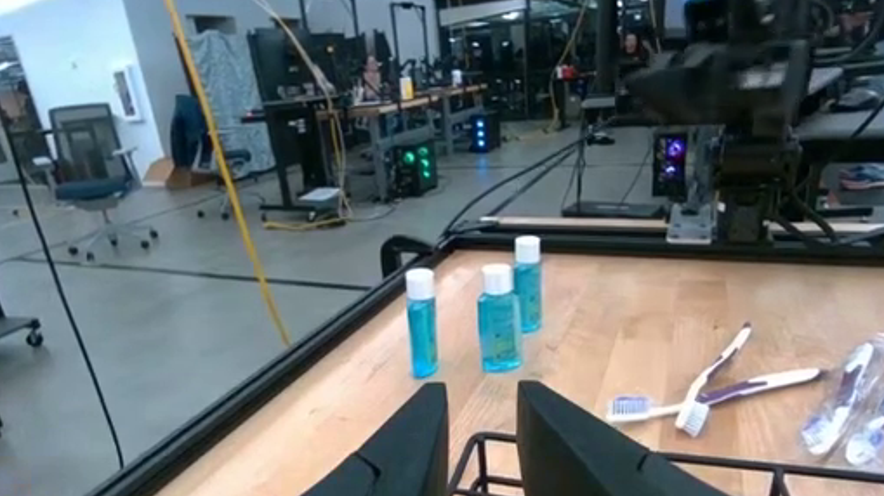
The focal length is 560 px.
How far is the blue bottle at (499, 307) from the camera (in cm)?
47.7
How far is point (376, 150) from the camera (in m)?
4.832
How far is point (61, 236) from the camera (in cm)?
463.3
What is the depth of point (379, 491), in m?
0.064
